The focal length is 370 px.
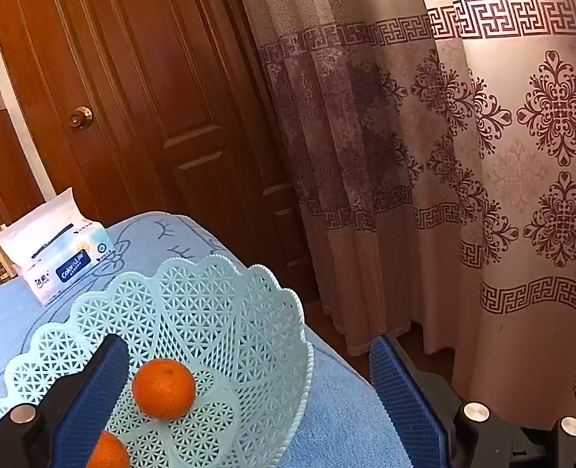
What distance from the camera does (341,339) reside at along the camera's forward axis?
1.13m

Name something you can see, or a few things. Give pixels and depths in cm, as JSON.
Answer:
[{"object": "pale green lattice basket", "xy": [250, 328], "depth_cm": 23.0}]

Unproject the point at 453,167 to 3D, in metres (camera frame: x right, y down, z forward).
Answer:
(0.352, -0.141, 0.710)

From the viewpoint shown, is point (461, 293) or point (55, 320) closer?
point (55, 320)

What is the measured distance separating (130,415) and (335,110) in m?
0.65

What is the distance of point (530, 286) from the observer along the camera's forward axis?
0.47m

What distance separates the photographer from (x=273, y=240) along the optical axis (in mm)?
1279

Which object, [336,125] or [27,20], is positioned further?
[27,20]

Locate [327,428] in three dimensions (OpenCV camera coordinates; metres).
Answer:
(0.024, 0.105, 0.178)

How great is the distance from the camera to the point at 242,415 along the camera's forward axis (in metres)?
0.20

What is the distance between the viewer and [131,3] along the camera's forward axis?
34.64 inches

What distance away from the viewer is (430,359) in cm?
94.9

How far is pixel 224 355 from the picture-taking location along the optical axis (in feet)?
0.78

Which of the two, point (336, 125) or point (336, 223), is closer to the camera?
point (336, 125)

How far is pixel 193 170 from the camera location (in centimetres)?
113.1

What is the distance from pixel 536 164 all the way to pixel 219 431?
0.46 meters

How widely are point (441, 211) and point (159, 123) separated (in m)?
0.84

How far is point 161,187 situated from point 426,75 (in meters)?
0.85
